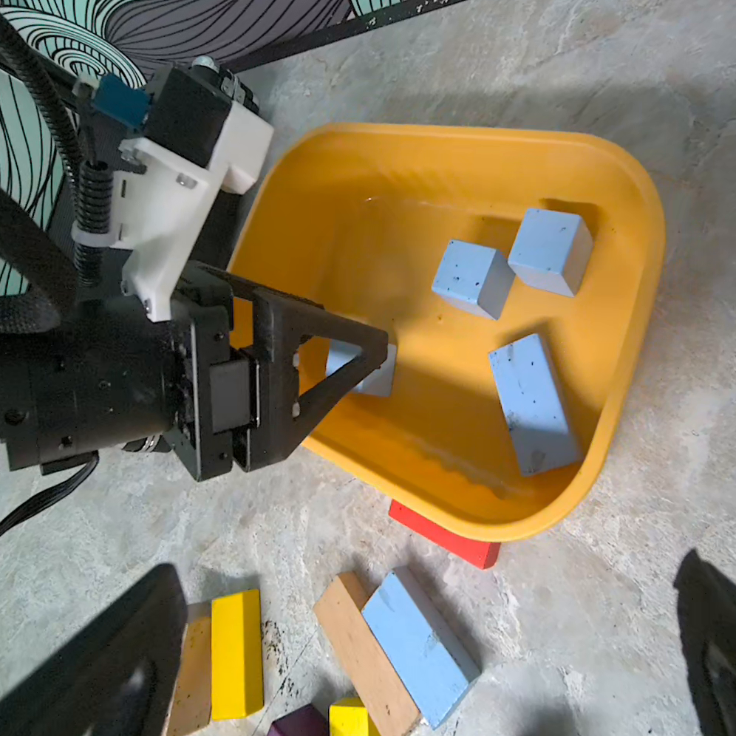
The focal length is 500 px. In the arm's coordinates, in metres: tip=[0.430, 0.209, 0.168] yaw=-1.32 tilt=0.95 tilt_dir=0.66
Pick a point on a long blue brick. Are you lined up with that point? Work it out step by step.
Long blue brick: pixel (533, 406)
Spot straight below the gripper: (593, 553)
Error right in the picture ≈ -0.018 m
Error up in the picture ≈ 0.060 m
Picture right, in the arm's axes = (cos(yaw), sin(yaw)) = (cos(-1.32), sin(-1.32)) = (0.248, -0.969)
Picture up, in the arm's axes = (-sin(yaw), cos(yaw)) = (0.969, 0.248)
Move = error right · picture right + error up · picture up = -0.018 · (0.248, -0.969) + 0.060 · (0.969, 0.248) = (0.054, 0.032) m
Target = tip + move = (0.430, 0.209) + (0.054, 0.032) = (0.484, 0.241) m
Length of the move = √(0.054² + 0.032²) = 0.063 m
Lined up (within 0.02 m)? 0.063 ≥ 0.02, so no
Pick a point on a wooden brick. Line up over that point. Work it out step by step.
Wooden brick: pixel (363, 654)
Spot straight below the gripper: (593, 553)
Error right in the picture ≈ -0.117 m
Error up in the picture ≈ -0.047 m
Picture right, in the arm's axes = (cos(yaw), sin(yaw)) = (cos(-1.32), sin(-1.32)) = (0.248, -0.969)
Picture up, in the arm's axes = (-sin(yaw), cos(yaw)) = (0.969, 0.248)
Move = error right · picture right + error up · picture up = -0.117 · (0.248, -0.969) + (-0.047) · (0.969, 0.248) = (-0.075, 0.102) m
Target = tip + move = (0.430, 0.209) + (-0.075, 0.102) = (0.355, 0.311) m
Length of the move = √((-0.075)² + 0.102²) = 0.127 m
Lined up before the move (within 0.02 m)? 0.127 ≥ 0.02, so no
